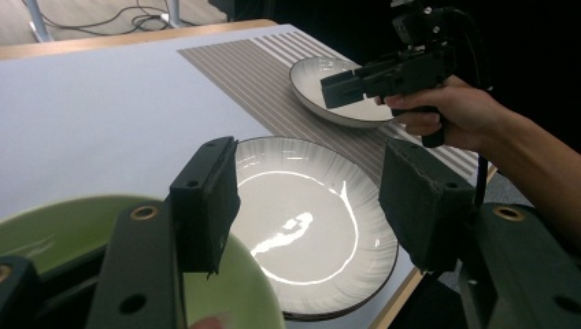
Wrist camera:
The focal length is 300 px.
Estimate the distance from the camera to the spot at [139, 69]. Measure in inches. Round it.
17 inches
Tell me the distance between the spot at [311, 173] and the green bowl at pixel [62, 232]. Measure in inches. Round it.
9 inches
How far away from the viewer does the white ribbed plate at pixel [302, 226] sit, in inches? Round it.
11 inches
